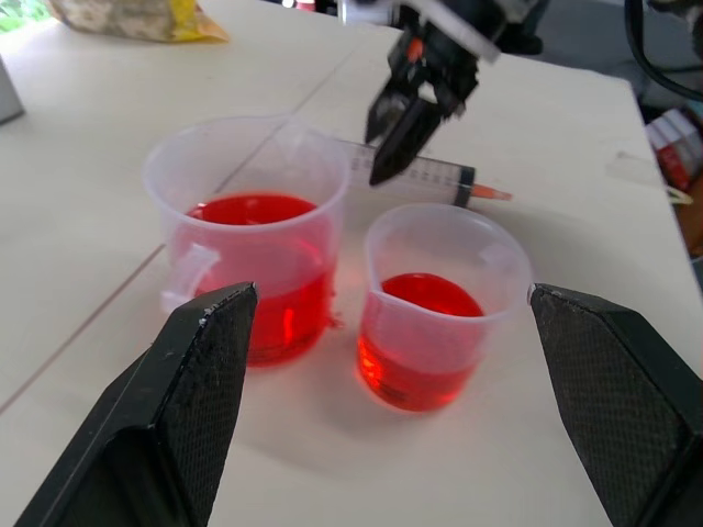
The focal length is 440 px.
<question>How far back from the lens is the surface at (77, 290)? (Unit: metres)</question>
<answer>0.262 metres or so.</answer>
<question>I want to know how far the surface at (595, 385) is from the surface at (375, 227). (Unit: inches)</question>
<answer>About 5.6 inches, straight-line.</answer>
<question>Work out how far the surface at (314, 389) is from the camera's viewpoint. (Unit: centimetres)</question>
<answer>That's 23.6 centimetres.</answer>
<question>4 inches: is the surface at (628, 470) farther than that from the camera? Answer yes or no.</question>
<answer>no</answer>
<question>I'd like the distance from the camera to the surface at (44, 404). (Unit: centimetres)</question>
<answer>About 21.5 centimetres.</answer>
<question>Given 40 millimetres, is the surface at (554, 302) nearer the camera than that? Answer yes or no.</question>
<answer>no</answer>
